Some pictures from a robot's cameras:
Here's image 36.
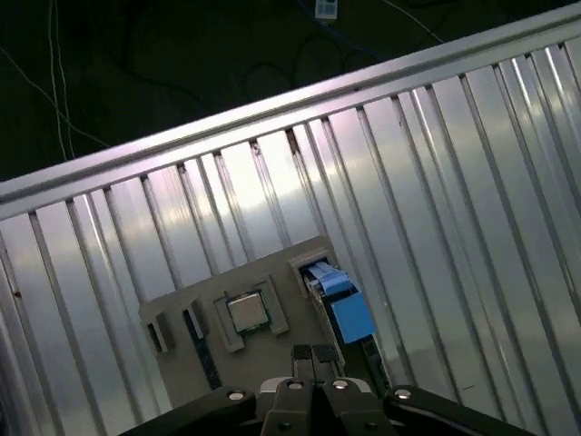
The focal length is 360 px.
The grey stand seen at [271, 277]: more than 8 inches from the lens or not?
Yes.

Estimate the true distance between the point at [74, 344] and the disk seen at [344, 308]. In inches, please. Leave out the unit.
11.9

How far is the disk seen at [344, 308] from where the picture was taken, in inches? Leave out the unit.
8.6

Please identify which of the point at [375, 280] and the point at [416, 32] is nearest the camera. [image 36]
point at [375, 280]

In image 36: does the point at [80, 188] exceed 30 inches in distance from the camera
No.

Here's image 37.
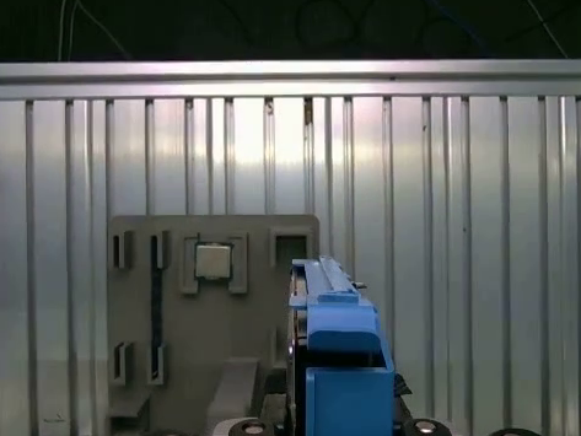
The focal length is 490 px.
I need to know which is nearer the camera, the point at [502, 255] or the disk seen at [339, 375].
disk seen at [339, 375]

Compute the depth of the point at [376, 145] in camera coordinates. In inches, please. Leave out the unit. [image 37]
19.4

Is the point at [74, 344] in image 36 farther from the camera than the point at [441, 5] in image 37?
No.

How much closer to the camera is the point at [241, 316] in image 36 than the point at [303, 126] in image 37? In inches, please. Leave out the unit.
5.5

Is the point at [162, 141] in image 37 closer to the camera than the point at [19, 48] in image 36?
Yes.

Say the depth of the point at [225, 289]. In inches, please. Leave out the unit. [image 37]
19.0

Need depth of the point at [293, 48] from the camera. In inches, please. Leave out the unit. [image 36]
48.4

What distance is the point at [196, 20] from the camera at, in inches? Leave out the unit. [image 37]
51.8

